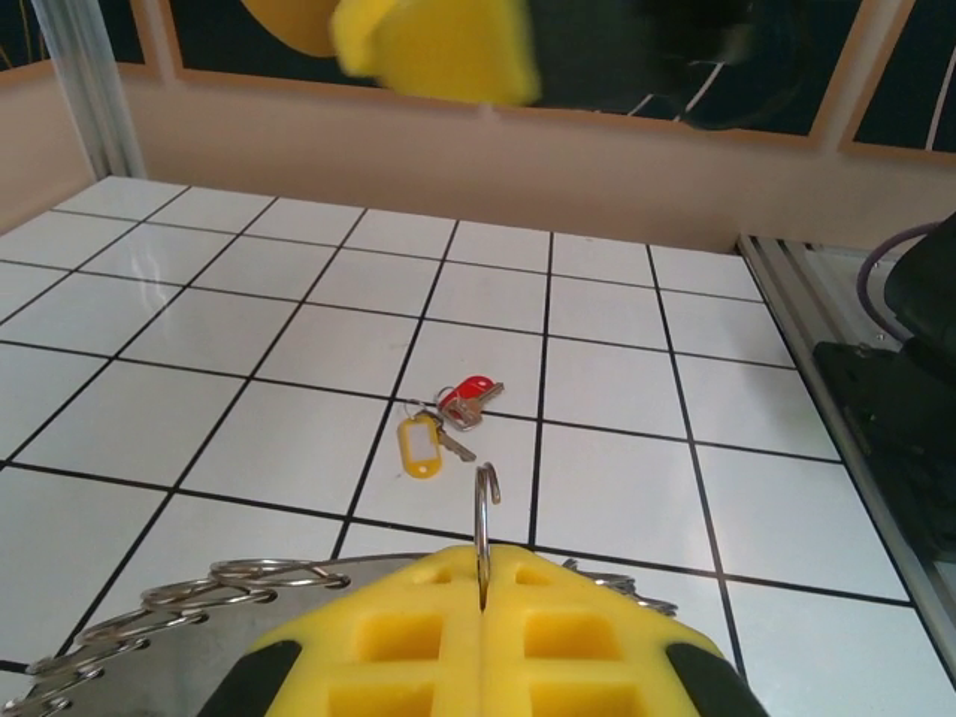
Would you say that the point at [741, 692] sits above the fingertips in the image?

No.

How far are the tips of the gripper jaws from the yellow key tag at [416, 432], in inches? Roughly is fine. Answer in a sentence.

Measured from the fingertips, the yellow key tag at [416, 432] is 11 in away.

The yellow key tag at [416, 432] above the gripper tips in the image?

Yes.

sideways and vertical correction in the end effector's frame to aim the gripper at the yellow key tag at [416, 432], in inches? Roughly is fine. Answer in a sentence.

The sideways and vertical offset from the gripper's axis to the yellow key tag at [416, 432] is 2 in left and 5 in down.

